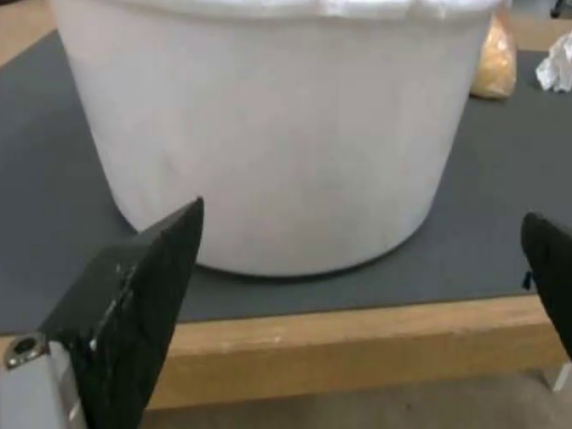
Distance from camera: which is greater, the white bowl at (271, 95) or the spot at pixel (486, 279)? spot at pixel (486, 279)
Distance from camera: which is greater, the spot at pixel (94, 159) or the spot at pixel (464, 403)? spot at pixel (464, 403)
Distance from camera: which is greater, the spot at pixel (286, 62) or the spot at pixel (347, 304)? spot at pixel (347, 304)
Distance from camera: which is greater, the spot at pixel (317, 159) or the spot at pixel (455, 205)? spot at pixel (455, 205)
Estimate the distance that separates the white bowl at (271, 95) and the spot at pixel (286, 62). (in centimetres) 1.1
